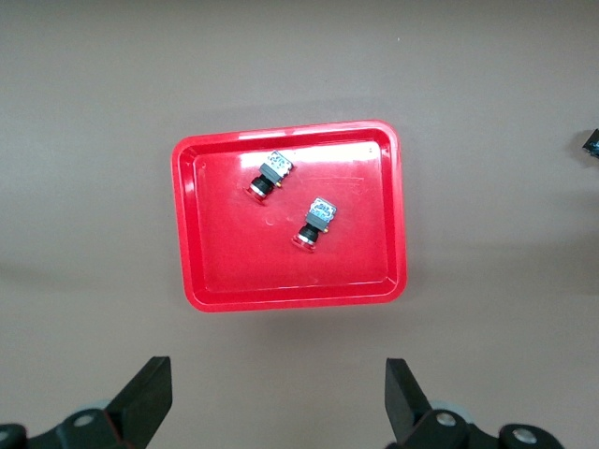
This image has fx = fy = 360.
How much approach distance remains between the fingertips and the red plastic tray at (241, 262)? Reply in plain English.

Counting only the direction the gripper points, the red plastic tray at (241, 262) is ahead of the jaw tips by 40.3 centimeters.

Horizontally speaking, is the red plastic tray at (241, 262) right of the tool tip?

no

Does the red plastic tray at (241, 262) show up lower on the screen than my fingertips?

No.

